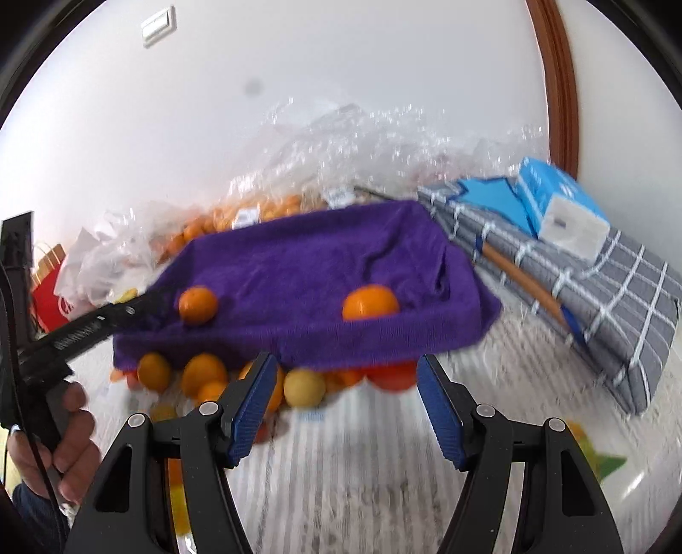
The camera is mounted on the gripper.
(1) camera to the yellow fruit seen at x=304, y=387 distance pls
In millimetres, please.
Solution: It's 152 millimetres away.
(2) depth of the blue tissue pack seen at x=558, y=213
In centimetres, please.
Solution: Roughly 19.0 centimetres from the viewpoint.
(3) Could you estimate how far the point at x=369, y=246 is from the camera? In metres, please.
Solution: About 0.289 metres.
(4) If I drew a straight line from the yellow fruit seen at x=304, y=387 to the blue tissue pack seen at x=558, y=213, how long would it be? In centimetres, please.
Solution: The distance is about 27.6 centimetres.
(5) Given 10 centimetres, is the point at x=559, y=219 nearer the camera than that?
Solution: no
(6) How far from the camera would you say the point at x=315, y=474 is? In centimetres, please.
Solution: I'd estimate 12.3 centimetres.
